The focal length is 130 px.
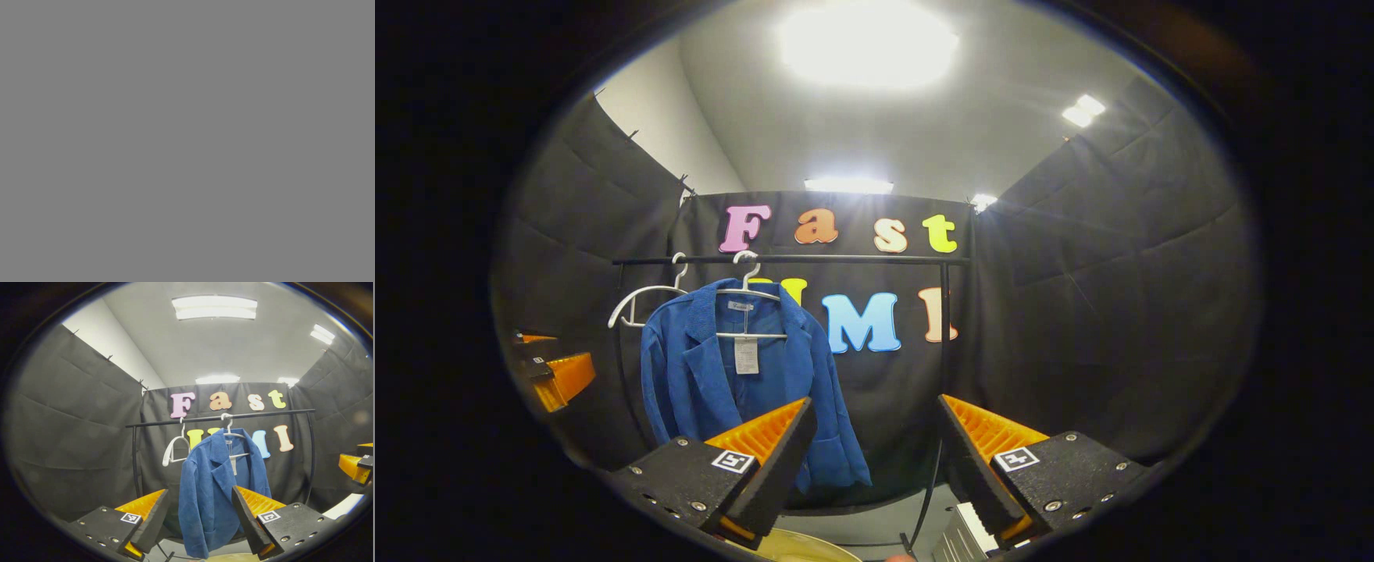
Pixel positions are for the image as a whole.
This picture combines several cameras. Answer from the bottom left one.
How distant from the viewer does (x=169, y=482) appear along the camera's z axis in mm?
1062

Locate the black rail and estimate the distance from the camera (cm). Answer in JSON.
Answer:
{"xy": [219, 417], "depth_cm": 52.1}

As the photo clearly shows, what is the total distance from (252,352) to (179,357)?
149.7 cm

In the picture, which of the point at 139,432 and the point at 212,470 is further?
the point at 139,432

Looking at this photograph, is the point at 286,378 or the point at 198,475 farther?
the point at 286,378

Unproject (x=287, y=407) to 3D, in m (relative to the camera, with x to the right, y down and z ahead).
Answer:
(1.160, -0.201, 1.108)

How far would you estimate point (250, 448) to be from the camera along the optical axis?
48.1 centimetres

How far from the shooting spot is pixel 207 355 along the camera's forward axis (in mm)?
2216

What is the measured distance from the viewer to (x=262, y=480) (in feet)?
1.312

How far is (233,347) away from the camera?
1.831 m

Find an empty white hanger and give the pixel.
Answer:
[175,448]

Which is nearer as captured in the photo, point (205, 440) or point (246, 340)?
point (205, 440)

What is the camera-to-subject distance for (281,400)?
116.4 cm

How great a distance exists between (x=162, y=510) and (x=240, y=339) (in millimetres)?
2471

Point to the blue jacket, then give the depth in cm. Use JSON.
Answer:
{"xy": [219, 489], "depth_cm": 36.2}

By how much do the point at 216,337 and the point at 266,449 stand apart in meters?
2.100

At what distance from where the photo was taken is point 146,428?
51.33 inches

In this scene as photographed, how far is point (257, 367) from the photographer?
218.7cm

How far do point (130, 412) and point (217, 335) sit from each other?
1.925m

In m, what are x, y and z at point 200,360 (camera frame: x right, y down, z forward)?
(0.268, -1.482, 2.368)
